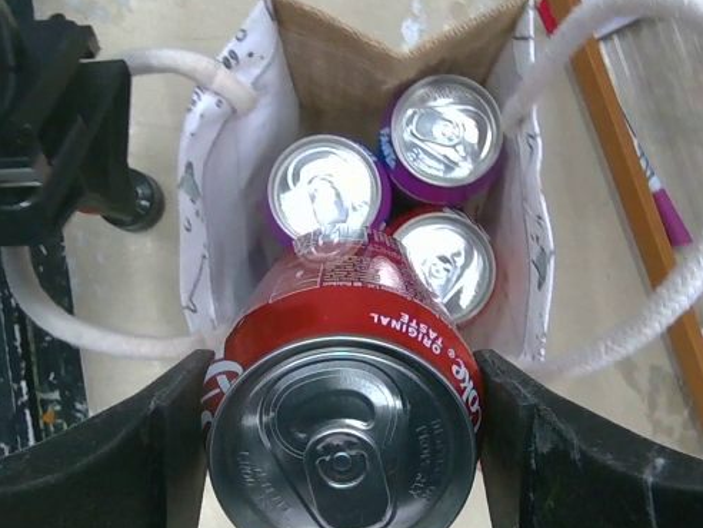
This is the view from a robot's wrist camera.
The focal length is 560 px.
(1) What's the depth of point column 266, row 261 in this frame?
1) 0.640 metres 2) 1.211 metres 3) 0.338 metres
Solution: 3) 0.338 metres
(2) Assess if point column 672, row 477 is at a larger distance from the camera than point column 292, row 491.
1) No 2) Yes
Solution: 1) No
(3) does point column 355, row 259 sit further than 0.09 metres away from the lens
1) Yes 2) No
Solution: 1) Yes
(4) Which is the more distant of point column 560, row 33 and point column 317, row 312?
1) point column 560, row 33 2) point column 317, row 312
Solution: 1) point column 560, row 33
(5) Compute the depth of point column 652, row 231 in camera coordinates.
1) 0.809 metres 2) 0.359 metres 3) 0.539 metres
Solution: 2) 0.359 metres
